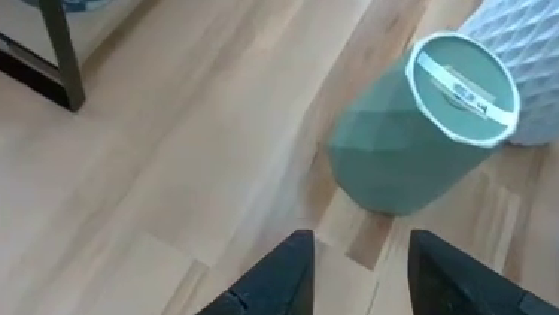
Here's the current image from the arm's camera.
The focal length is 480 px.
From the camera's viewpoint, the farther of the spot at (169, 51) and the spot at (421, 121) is the spot at (169, 51).
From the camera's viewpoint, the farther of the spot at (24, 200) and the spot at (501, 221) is the spot at (501, 221).
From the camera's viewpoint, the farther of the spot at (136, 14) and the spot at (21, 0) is the spot at (136, 14).
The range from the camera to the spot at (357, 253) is 31 cm.
